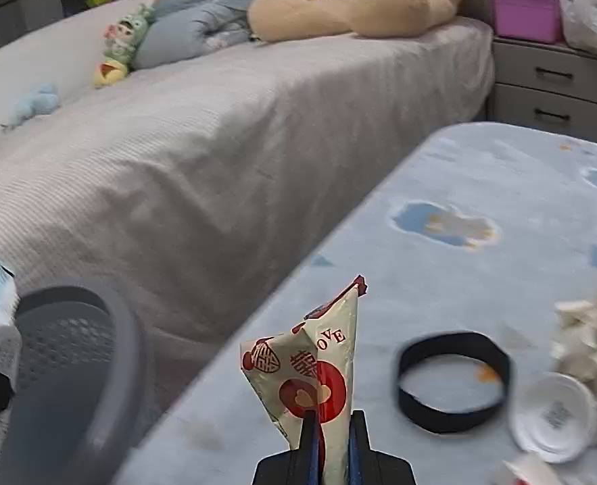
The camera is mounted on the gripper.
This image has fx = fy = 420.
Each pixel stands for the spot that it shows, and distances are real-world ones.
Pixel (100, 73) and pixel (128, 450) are 171.3 cm apart.
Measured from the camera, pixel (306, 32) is 111.2 cm away.
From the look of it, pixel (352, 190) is 77.3 cm from the camera.
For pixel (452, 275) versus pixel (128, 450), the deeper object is pixel (452, 275).
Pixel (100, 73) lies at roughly 149.5 cm from the camera.
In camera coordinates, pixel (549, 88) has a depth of 114.1 cm.
